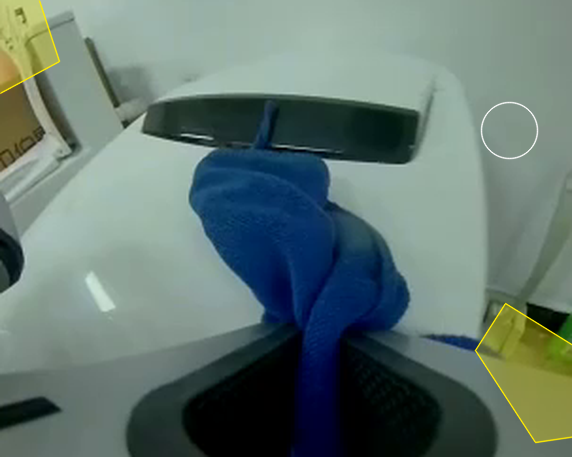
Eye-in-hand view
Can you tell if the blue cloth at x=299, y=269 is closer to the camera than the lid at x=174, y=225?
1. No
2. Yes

2.

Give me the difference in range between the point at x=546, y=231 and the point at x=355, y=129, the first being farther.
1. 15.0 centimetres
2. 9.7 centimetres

1.

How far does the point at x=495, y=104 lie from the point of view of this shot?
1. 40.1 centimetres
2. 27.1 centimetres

2.

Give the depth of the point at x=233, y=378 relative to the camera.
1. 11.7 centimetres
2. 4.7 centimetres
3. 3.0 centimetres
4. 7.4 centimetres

4.

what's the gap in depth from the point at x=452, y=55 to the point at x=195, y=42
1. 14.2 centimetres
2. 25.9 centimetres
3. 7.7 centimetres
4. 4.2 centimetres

2.

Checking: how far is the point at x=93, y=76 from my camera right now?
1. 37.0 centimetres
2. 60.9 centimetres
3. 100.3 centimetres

2.

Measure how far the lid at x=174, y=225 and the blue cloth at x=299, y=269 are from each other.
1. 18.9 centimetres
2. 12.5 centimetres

2.

